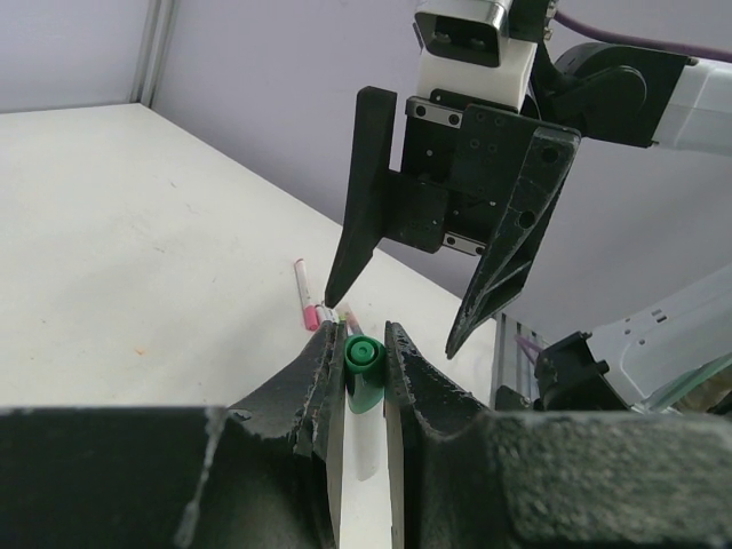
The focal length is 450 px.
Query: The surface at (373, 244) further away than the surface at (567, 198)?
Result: nope
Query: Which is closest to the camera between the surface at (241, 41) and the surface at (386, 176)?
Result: the surface at (386, 176)
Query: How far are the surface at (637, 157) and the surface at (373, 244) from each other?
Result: 50.9 centimeters
